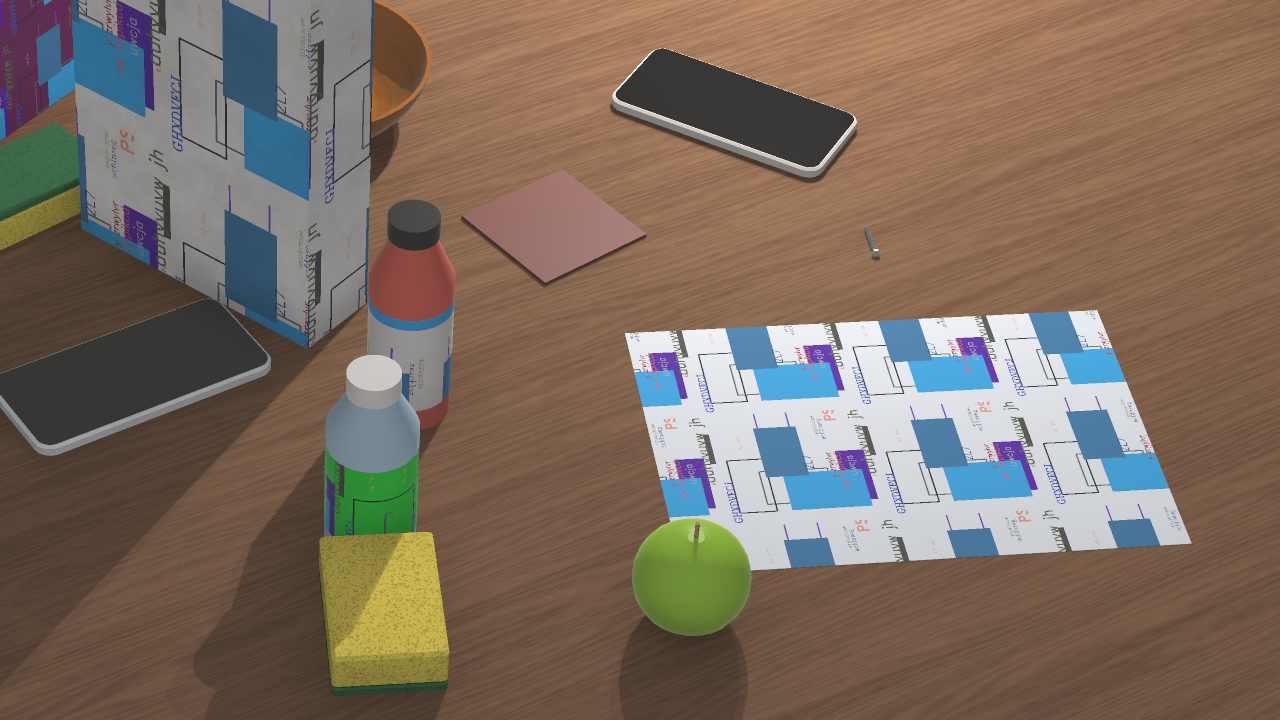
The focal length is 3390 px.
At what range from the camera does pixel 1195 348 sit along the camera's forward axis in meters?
2.081

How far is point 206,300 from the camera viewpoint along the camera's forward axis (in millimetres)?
2036

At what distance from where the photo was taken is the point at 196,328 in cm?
201.6

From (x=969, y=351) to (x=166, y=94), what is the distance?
507mm

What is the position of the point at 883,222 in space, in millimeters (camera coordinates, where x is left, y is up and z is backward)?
(-155, 87, -2155)

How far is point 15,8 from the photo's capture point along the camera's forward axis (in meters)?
2.108

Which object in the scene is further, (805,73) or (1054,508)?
(805,73)

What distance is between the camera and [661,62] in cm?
225.7

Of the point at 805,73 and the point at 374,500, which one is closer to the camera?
the point at 374,500

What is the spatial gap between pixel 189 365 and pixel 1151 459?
569 mm

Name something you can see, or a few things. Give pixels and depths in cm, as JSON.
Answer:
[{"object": "bottle", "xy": [371, 453], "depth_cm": 182.7}]

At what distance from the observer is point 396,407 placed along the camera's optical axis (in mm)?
1828

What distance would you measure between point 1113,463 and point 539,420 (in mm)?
338

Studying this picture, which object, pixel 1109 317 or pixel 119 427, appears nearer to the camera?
pixel 119 427

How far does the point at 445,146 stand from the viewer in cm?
218.3

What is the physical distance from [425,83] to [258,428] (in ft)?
1.000

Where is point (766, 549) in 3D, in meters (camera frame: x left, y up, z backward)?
(-0.072, -0.107, -1.917)

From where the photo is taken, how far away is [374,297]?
1.921m
